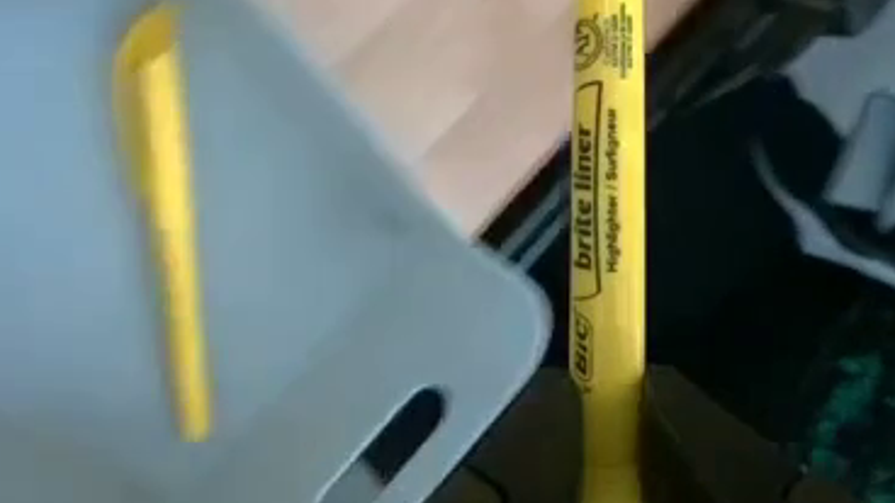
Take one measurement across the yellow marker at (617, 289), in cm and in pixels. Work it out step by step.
Real span: about 1.0 cm
Edge pixels: (570, 289), (645, 289)
Span in pixels = 645 - 570 = 75 px
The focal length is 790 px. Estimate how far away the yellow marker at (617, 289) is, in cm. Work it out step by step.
Distance from the camera = focal length * real span / span in pixels = 790 * 1.0 / 75 = 10.5 cm
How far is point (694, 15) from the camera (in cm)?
35.1
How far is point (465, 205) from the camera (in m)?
0.318
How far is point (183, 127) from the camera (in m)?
0.231
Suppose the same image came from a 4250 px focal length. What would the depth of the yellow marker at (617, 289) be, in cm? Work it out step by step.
Distance from the camera = focal length * real span / span in pixels = 4250 * 1.0 / 75 = 56.7 cm
